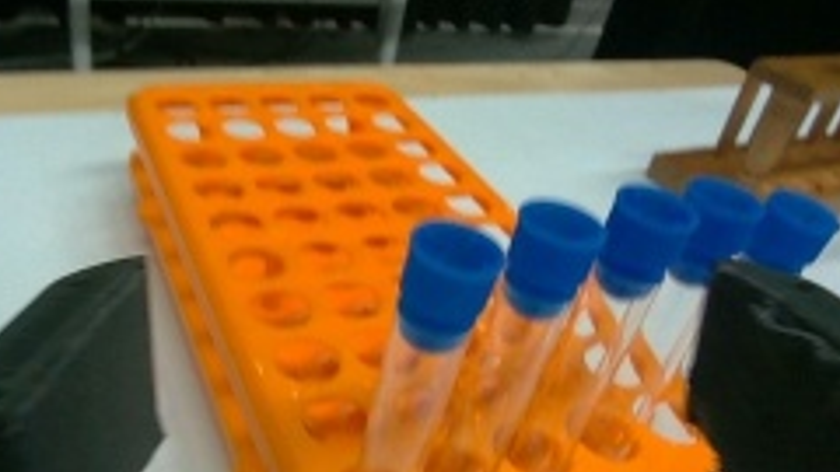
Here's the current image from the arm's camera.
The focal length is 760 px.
The blue-capped tube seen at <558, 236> sits, compared with the orange rack seen at <288, 173>, to the right in the photo.
If the orange rack seen at <288, 173> were picked up and set down at the blue screw cap seen at <649, 222>, it would have traveled across the image to the right.
The depth of the orange rack seen at <288, 173> relative to the blue-capped tube, from the camera's perspective: farther.
Pushing the orange rack seen at <288, 173> to the blue screw cap seen at <649, 222> moves it, in depth from the camera, closer
